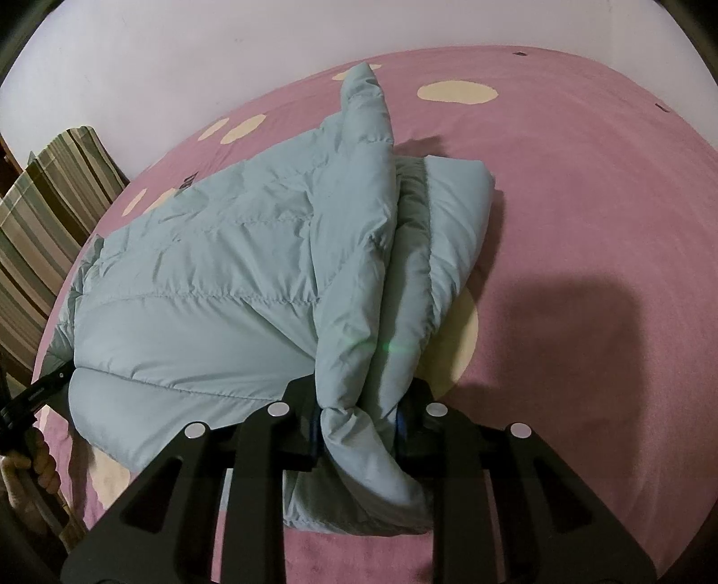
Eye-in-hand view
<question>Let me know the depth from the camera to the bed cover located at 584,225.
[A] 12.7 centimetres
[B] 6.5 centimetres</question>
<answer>A</answer>
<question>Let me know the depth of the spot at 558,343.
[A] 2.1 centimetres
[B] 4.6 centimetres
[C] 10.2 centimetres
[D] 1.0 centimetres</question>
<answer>C</answer>
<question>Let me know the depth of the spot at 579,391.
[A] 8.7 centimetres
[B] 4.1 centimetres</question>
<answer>A</answer>
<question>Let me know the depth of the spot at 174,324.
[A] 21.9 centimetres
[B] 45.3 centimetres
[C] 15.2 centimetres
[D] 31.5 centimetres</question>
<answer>C</answer>
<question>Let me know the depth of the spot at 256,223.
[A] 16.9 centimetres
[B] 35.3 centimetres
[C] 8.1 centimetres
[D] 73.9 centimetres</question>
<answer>A</answer>
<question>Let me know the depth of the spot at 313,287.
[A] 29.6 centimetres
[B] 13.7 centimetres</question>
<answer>B</answer>
